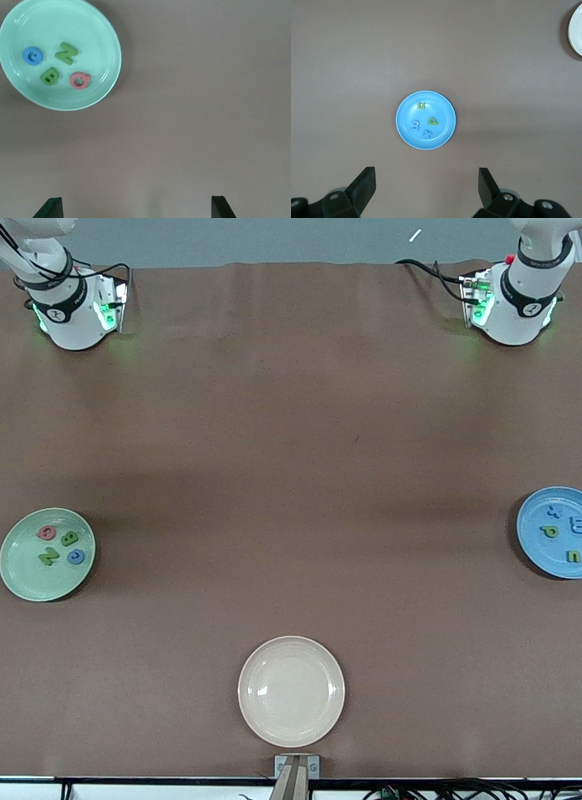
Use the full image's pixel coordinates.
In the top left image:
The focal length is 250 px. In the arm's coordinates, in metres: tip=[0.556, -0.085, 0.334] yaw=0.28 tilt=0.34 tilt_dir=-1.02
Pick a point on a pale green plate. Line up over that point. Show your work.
Pale green plate: at (41, 16)
Where the gripper would land: (128, 64)
Offset right in the image: about -0.136 m
Offset up in the image: about 0.088 m
Image right, in the arm's axes = (cos(yaw), sin(yaw)) = (cos(0.28), sin(0.28)) = (0.961, 0.276)
Image up, in the arm's axes = (-sin(yaw), cos(yaw)) = (-0.276, 0.961)
Move = offset right * image right + offset up * image up = -0.136 * (0.961, 0.276) + 0.088 * (-0.276, 0.961) = (-0.155, 0.047) m
Target = tip + move = (0.556, -0.085) + (-0.155, 0.047) = (0.401, -0.038) m
Length of the move = sqrt((-0.155)^2 + 0.047^2) = 0.162 m
Lined up already (within 0.02 m)? 0.162 >= 0.02, so no
